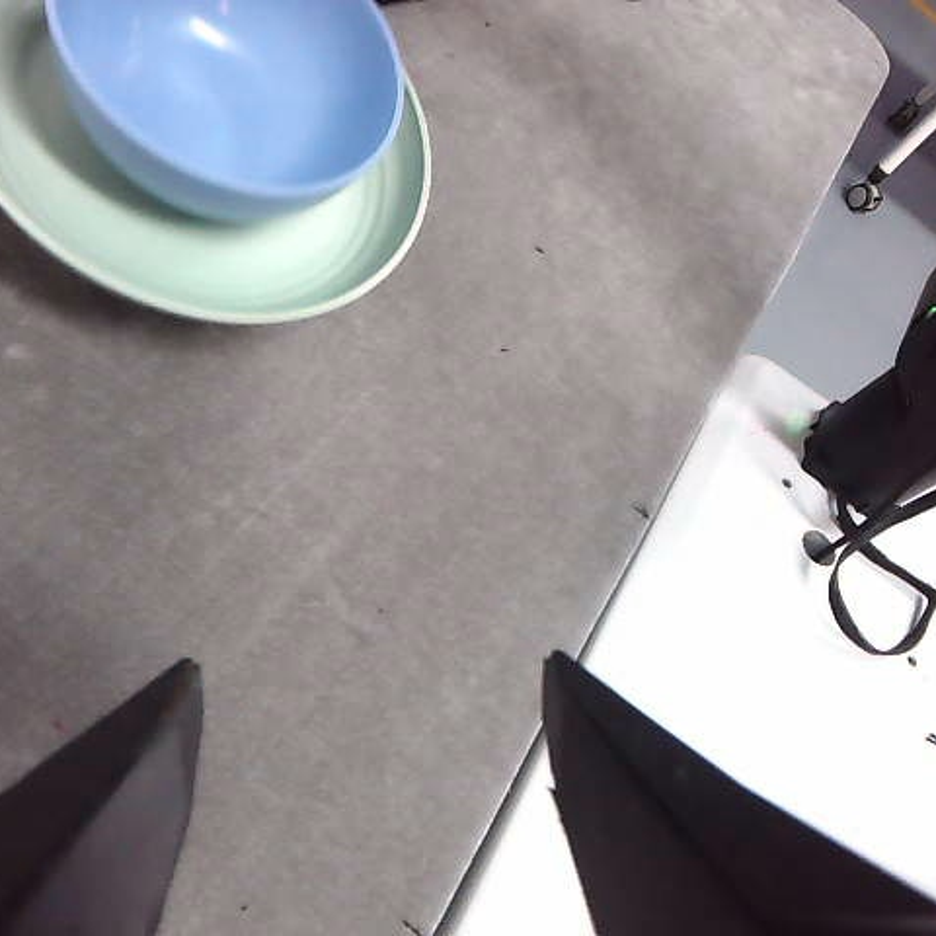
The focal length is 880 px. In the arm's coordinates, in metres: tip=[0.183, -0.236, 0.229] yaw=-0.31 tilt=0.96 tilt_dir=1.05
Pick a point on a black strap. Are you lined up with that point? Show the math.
Black strap: pixel (911, 578)
Spot straight below the gripper: (197, 892)
Error right in the image ≈ 0.357 m
Error up in the image ≈ 0.162 m
Image right, in the arm's axes = (cos(yaw), sin(yaw)) = (cos(-0.31), sin(-0.31)) = (0.952, -0.305)
Image up, in the arm's axes = (-sin(yaw), cos(yaw)) = (0.305, 0.952)
Move = error right · image right + error up · image up = 0.357 · (0.952, -0.305) + 0.162 · (0.305, 0.952) = (0.389, 0.045) m
New position = tip + move = (0.183, -0.236) + (0.389, 0.045) = (0.572, -0.191) m
Length of the move = √(0.389² + 0.045²) = 0.392 m
Lined up (within 0.02 m)? 0.392 ≥ 0.02, so no
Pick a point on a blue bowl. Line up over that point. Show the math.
Blue bowl: pixel (225, 98)
Spot straight below the gripper: (197, 892)
Error right in the image ≈ -0.028 m, ignoring height (the point only appears right of the landing spot because of the viewpoint)
Error up in the image ≈ 0.337 m
Image right, in the arm's axes = (cos(yaw), sin(yaw)) = (cos(-0.31), sin(-0.31)) = (0.952, -0.305)
Image up, in the arm's axes = (-sin(yaw), cos(yaw)) = (0.305, 0.952)
Move = error right · image right + error up · image up = -0.028 · (0.952, -0.305) + 0.337 · (0.305, 0.952) = (0.076, 0.329) m
New position = tip + move = (0.183, -0.236) + (0.076, 0.329) = (0.259, 0.093) m
Length of the move = √(0.076² + 0.329²) = 0.338 m
Lined up already (within 0.02 m)? 0.338 ≥ 0.02, so no
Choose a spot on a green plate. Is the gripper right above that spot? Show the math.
Green plate: pixel (225, 275)
Spot straight below the gripper: (197, 892)
Error right in the image ≈ -0.016 m, ignoring height (the point only appears right of the landing spot because of the viewpoint)
Error up in the image ≈ 0.251 m
Image right, in the arm's axes = (cos(yaw), sin(yaw)) = (cos(-0.31), sin(-0.31)) = (0.952, -0.305)
Image up, in the arm's axes = (-sin(yaw), cos(yaw)) = (0.305, 0.952)
Move = error right · image right + error up · image up = -0.016 · (0.952, -0.305) + 0.251 · (0.305, 0.952) = (0.061, 0.244) m
New position = tip + move = (0.183, -0.236) + (0.061, 0.244) = (0.244, 0.008) m
Length of the move = √(0.061² + 0.244²) = 0.252 m
Lined up (within 0.02 m)? 0.252 ≥ 0.02, so no
